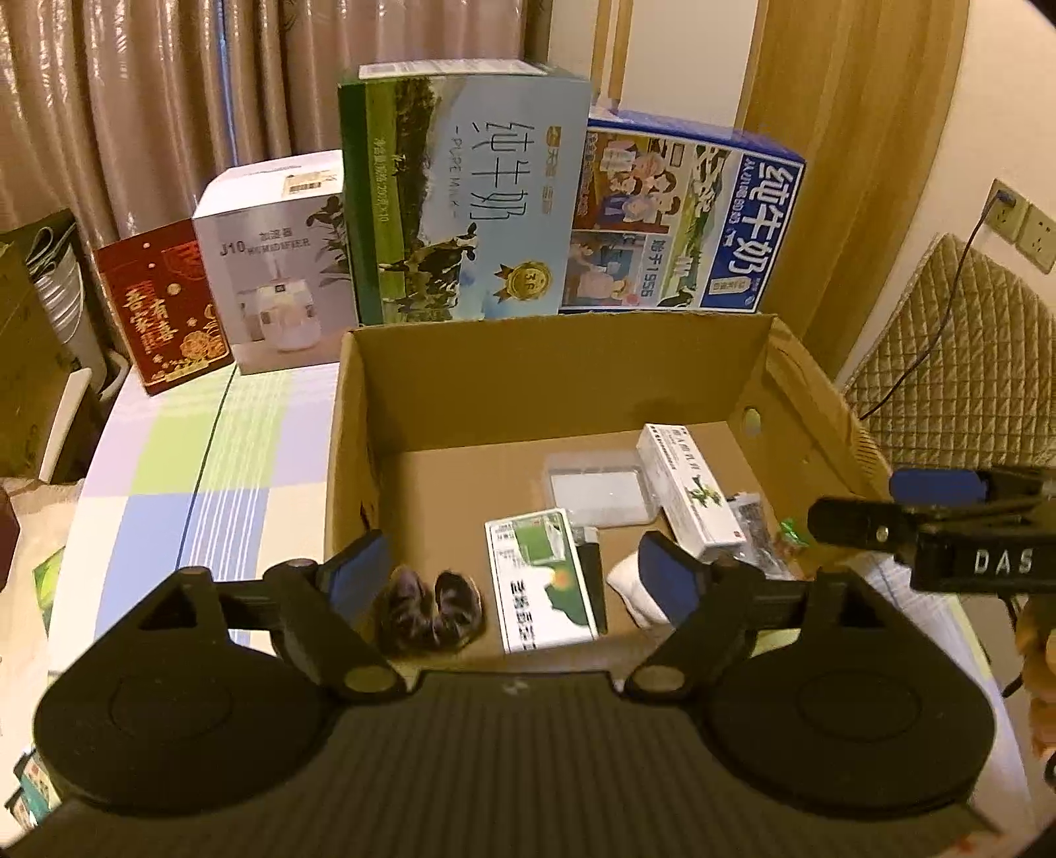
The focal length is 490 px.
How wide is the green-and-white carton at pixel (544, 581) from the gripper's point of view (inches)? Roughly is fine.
Roughly 2 in.
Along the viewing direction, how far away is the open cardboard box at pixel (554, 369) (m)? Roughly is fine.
That's 0.35 m.
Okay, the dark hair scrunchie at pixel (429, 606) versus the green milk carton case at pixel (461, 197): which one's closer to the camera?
the dark hair scrunchie
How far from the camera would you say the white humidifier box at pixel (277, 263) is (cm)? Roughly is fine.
Looks like 37 cm.
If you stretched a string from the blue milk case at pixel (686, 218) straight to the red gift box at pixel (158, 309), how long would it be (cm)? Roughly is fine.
Roughly 54 cm.
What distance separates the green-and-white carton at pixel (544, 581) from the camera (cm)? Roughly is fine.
Roughly 29 cm.
